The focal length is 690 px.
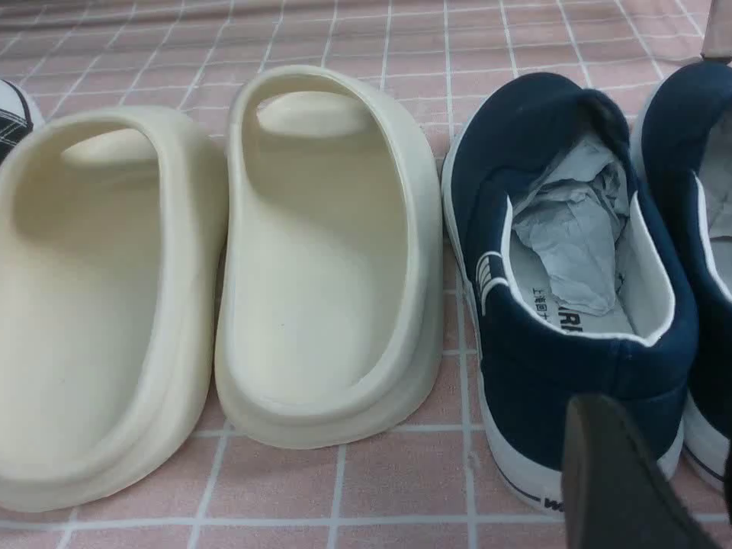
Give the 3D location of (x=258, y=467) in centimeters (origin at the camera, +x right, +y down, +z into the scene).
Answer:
(-4.1, 7.4, 26.5)

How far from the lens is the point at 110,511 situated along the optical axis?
258mm

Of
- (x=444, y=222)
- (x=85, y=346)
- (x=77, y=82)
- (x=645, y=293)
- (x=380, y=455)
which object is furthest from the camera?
(x=77, y=82)

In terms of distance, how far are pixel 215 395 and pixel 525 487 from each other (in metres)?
0.134

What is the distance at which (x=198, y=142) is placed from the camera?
1.175 ft

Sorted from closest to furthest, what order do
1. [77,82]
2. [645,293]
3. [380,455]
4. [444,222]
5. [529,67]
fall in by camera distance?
[645,293] → [380,455] → [444,222] → [529,67] → [77,82]

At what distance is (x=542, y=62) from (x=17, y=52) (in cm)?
44.9

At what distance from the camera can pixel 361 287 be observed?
309 millimetres

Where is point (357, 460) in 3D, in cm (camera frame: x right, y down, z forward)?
(-0.3, 7.1, 26.3)

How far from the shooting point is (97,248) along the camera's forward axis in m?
0.351

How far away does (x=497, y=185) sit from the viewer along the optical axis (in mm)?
253

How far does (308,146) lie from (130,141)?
3.85 inches

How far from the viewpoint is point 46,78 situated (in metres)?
0.571

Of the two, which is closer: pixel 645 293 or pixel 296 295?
pixel 645 293

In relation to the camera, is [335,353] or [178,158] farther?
[178,158]

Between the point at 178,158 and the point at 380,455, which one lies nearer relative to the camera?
the point at 380,455

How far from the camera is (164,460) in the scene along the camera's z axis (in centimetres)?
26.4

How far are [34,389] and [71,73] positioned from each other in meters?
0.373

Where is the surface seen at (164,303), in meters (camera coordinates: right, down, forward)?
(-0.081, 0.012, 0.281)

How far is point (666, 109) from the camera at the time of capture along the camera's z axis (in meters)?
0.266

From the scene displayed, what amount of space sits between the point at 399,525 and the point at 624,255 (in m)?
0.128

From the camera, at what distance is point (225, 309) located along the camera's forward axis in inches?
11.32

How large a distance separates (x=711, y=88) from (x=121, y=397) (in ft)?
0.833
